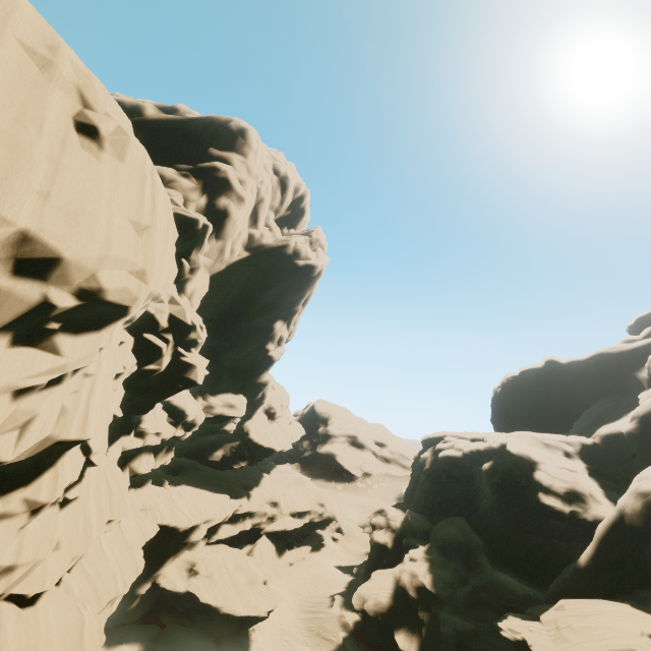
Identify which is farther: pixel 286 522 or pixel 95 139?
pixel 286 522

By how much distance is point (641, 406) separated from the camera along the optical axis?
1186 inches

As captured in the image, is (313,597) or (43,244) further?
(313,597)

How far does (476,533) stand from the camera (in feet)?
105

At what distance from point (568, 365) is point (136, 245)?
187 ft

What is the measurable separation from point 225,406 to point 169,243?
27.0m

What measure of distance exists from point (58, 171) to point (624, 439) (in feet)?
144

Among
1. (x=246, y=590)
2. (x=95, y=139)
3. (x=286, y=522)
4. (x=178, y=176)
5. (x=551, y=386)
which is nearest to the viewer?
(x=95, y=139)

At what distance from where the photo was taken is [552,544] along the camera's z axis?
2897 cm

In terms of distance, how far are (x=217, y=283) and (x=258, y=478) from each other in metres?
29.5

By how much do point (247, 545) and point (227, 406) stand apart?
1741cm

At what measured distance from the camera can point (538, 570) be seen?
29141 millimetres

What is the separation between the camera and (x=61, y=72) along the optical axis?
8.56 metres

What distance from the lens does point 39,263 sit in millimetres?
6434

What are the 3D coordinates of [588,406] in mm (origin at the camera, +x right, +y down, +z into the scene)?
(36882, 11343, 45656)

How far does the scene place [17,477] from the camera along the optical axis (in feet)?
26.1

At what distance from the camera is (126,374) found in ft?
48.3

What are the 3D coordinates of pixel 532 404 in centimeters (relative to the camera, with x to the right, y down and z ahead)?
(3259, 1241, 5125)

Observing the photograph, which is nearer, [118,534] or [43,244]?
[43,244]

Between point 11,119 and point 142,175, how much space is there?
4.01 m

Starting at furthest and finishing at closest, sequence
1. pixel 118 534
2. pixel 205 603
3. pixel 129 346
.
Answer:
pixel 205 603 → pixel 118 534 → pixel 129 346

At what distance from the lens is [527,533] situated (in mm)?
28594

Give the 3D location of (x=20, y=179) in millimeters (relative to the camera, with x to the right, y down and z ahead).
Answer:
(-5846, -2801, 6246)
